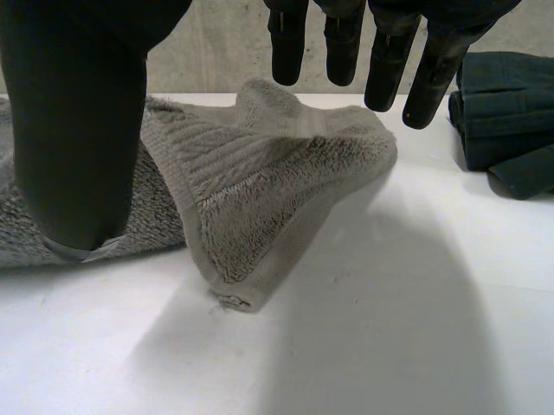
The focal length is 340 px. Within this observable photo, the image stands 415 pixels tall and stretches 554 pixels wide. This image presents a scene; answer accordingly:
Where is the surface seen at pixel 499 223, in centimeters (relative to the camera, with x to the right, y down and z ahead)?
(13.5, 1.1, 20.3)

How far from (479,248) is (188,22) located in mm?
658

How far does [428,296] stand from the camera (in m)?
0.153

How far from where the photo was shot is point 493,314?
0.143 m

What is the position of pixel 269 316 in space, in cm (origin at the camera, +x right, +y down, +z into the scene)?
(-0.2, 4.8, 14.7)

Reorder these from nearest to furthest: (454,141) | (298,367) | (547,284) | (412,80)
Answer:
(298,367) → (547,284) → (454,141) → (412,80)

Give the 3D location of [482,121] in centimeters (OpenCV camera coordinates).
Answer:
(15.1, -6.1, 24.6)

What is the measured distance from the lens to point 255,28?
62.9cm

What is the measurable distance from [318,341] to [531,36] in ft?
2.159

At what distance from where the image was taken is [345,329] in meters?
0.139

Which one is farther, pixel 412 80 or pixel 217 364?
pixel 412 80

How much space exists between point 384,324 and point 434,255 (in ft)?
0.193

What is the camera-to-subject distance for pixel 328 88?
646mm

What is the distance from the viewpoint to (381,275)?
0.545ft

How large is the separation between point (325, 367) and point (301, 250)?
0.226 feet

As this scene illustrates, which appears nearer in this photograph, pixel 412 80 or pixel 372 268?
pixel 372 268

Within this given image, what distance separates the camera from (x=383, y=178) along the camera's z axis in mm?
259

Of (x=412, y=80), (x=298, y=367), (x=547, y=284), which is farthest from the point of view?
(x=412, y=80)

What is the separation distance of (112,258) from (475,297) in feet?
0.597

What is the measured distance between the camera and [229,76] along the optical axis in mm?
679

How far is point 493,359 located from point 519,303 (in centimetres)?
3.8

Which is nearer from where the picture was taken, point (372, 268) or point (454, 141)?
point (372, 268)

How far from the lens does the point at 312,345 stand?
0.435ft
